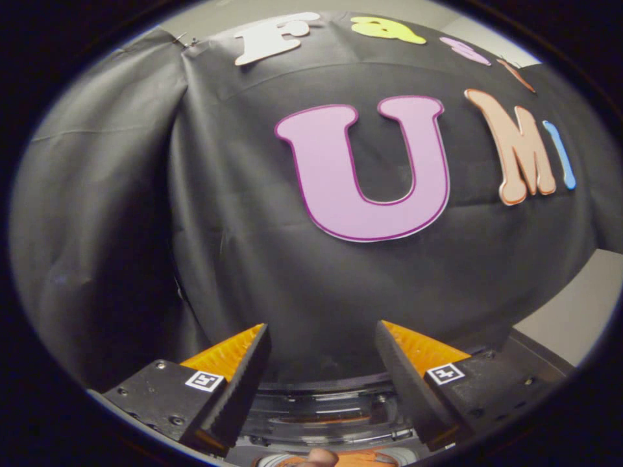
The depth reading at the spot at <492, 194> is 30 cm.
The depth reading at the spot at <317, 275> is 39 cm.
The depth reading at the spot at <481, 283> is 33 cm.
